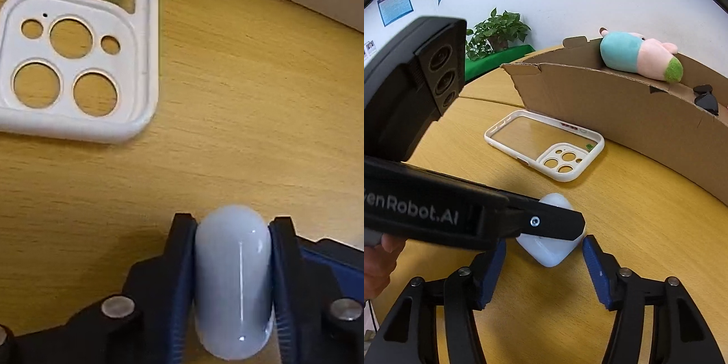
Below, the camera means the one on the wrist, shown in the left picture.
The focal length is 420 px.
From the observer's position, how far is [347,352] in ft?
0.243

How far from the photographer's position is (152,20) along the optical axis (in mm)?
132

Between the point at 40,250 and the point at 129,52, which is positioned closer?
the point at 40,250

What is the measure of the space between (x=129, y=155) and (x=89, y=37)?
0.129ft

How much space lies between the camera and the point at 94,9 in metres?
0.127

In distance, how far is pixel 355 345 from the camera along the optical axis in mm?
72

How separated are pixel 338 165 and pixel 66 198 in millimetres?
127

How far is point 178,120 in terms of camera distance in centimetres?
14.2

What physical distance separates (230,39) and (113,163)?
0.241 feet

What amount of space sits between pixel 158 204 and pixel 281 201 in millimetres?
54

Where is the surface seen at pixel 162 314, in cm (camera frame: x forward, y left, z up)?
(8.7, 0.5, -2.9)

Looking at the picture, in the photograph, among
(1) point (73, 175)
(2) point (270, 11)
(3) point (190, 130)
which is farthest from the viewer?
(2) point (270, 11)

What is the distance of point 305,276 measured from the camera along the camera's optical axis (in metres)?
0.096

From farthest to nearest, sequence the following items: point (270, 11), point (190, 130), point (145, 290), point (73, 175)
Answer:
1. point (270, 11)
2. point (190, 130)
3. point (73, 175)
4. point (145, 290)

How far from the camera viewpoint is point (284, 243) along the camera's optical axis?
109 millimetres

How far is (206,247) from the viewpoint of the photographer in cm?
10.9

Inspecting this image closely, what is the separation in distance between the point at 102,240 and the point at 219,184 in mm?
48

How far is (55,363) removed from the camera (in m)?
0.072

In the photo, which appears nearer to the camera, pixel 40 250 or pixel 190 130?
pixel 40 250

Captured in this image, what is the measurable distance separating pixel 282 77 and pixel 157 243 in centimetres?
9.3

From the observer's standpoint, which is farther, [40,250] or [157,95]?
[157,95]

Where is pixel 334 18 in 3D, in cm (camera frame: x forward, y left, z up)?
(19.7, -7.9, 8.4)

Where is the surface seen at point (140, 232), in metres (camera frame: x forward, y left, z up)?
(0.128, 0.013, -0.015)
